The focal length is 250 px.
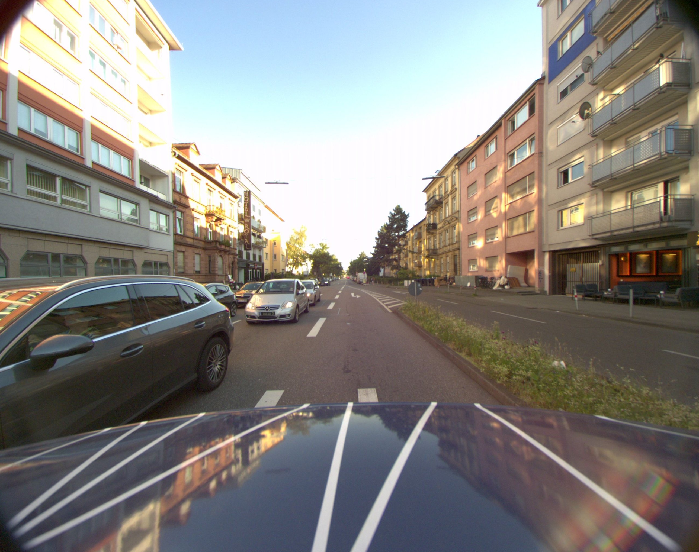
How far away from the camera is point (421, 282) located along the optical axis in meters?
35.6

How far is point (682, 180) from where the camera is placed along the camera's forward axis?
1070cm

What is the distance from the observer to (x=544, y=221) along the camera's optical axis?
17758 mm

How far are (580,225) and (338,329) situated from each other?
16.9 m

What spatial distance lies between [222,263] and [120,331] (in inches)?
1173

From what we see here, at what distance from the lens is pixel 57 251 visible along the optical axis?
13348 mm

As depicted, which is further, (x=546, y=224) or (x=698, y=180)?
(x=546, y=224)

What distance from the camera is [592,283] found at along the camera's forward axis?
15.0 metres

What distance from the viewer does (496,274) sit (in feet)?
77.8

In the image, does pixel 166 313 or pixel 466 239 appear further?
pixel 466 239

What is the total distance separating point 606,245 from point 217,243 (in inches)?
1251

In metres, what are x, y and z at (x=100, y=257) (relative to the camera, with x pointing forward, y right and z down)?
(15.65, -15.67, -1.13)

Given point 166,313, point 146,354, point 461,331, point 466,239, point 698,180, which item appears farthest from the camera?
point 466,239

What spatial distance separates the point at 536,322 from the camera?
8.97 m

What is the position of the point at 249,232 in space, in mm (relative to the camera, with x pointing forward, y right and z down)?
(35246, -14171, -6218)

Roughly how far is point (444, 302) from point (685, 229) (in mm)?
10294

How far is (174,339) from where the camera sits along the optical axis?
9.34 ft

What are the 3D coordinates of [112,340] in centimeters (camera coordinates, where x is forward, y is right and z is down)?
(223, -213, 58)

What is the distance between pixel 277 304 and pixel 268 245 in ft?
140

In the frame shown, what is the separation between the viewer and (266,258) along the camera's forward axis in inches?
1886

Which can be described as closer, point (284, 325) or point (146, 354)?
point (146, 354)

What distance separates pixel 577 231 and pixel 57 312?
21153 mm

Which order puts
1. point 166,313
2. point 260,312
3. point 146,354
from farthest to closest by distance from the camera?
point 260,312 → point 166,313 → point 146,354
